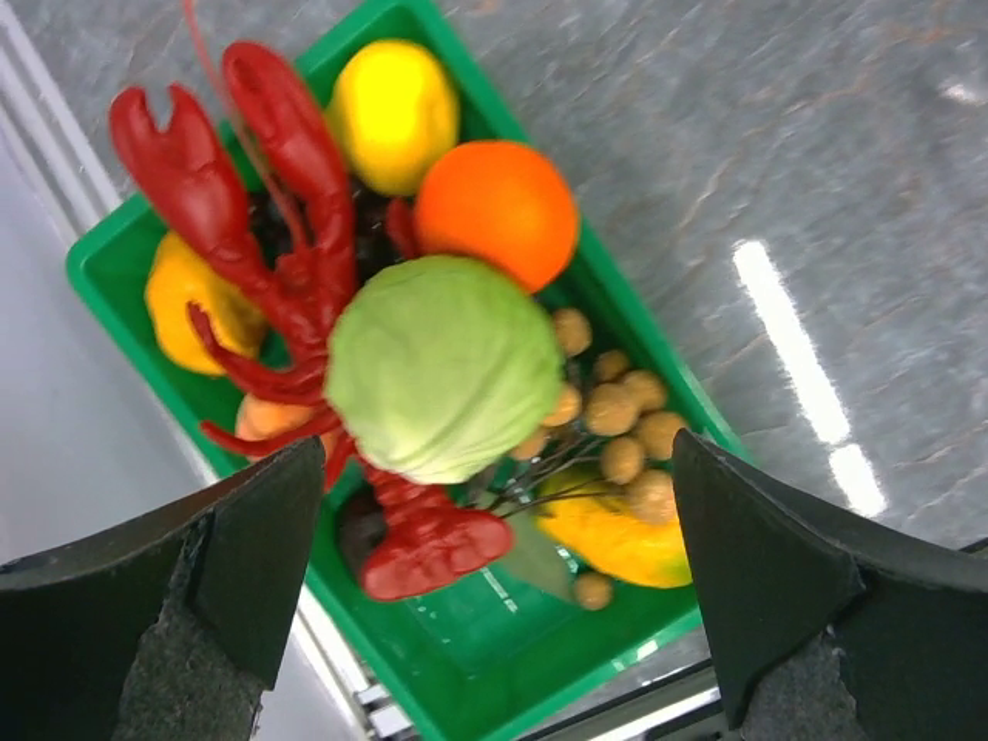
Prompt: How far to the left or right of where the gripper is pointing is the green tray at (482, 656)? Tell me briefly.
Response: 1.2 cm left, approximately.

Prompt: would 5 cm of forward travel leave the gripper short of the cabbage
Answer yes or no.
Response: Yes

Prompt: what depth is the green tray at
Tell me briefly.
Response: Around 41.0 cm.

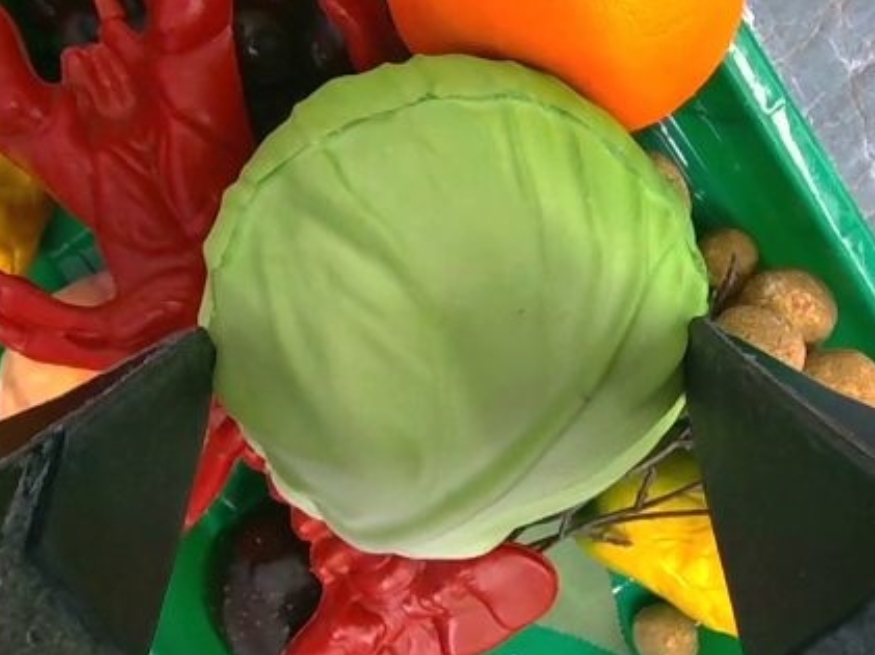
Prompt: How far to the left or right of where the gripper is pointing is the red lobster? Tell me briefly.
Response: 7.1 cm left, approximately.

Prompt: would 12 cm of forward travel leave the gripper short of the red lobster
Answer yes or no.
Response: No

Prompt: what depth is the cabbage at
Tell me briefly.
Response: Around 13.5 cm.

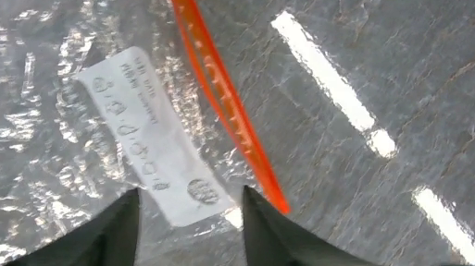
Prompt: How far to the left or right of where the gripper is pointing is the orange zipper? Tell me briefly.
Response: 1.9 cm right, approximately.

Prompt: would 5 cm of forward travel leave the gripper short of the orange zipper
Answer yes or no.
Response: Yes

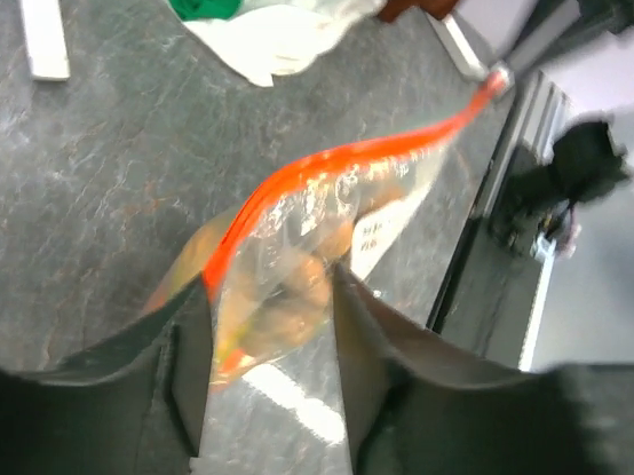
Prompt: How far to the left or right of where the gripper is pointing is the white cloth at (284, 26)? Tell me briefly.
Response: 0.9 cm right, approximately.

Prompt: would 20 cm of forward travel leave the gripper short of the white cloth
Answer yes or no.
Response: Yes

